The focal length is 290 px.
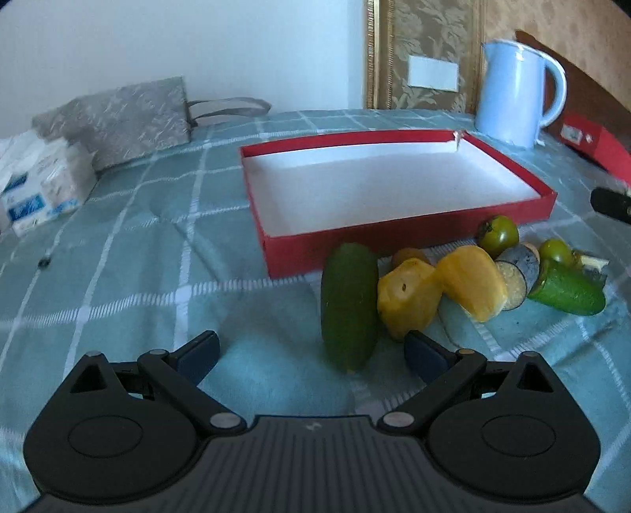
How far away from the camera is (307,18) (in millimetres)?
567

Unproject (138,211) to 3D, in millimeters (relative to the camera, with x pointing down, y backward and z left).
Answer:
(-56, -275, 187)

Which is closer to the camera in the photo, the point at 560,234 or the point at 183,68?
the point at 560,234

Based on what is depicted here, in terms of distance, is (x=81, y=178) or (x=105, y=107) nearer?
(x=81, y=178)

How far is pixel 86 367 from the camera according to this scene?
71 millimetres

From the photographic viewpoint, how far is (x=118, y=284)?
0.633 ft

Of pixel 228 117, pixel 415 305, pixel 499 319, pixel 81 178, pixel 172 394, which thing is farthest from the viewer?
pixel 228 117

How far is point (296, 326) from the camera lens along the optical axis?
0.553ft

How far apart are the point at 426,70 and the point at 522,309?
752 mm

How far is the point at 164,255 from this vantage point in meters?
0.22

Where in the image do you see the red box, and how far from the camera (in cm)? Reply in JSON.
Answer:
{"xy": [394, 237], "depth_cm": 20.3}

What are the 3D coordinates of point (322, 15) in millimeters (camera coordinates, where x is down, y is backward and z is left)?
(-645, -570, -24)

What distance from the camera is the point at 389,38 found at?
562 mm

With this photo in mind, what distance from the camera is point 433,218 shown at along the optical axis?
200mm

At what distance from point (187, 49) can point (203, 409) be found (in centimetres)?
78.8

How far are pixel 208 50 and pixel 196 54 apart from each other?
31 mm

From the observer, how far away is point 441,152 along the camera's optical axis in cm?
37.8

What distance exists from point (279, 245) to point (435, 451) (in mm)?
149
